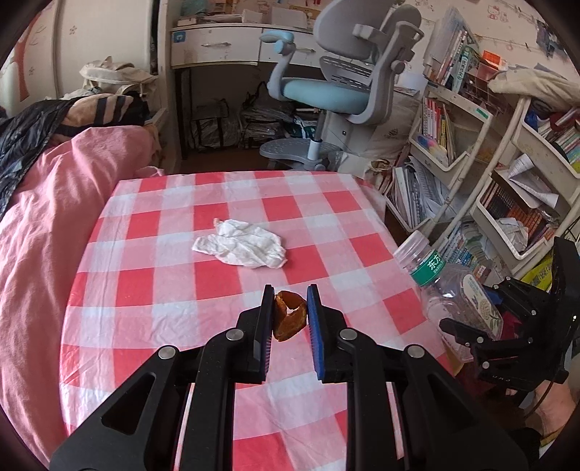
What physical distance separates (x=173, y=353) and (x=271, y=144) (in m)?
1.087

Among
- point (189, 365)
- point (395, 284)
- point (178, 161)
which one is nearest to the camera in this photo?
point (189, 365)

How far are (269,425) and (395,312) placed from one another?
205 mm

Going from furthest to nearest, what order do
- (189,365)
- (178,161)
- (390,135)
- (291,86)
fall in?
(178,161) > (390,135) > (291,86) > (189,365)

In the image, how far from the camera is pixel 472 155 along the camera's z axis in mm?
512

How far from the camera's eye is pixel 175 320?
0.709 ft

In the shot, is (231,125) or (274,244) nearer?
(274,244)

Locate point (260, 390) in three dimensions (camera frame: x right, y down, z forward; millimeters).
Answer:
(-28, 153, 182)

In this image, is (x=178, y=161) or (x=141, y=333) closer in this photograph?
(x=141, y=333)

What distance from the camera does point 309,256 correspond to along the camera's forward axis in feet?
0.998

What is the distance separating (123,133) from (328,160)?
2.658ft

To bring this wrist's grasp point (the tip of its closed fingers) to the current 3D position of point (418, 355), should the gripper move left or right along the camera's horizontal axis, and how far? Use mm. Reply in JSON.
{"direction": "right", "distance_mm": 47}

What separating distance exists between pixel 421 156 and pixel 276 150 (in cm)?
64.4

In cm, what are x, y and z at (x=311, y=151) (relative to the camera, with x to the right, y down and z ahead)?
(10.0, -36.3, 91.6)

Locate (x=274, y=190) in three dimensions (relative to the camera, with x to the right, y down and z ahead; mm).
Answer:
(-25, -80, 389)

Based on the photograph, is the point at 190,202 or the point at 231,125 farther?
the point at 231,125

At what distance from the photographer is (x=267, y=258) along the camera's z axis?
285 mm

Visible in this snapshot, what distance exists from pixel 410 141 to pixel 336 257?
2.421 feet

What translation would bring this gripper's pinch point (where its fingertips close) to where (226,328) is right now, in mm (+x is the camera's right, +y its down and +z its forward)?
(-68, 66, 92)

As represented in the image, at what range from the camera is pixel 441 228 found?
73.5 centimetres

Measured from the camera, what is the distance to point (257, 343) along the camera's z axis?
3.00 inches

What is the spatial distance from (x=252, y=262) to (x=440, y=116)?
838 millimetres

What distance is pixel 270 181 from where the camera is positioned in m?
0.405

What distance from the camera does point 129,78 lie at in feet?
1.694

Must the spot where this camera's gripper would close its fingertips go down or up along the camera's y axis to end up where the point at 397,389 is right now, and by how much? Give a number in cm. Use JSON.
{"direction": "down", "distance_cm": 2.1}

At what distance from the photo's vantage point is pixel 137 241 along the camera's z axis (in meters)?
0.274

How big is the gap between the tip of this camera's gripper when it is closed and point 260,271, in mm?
153
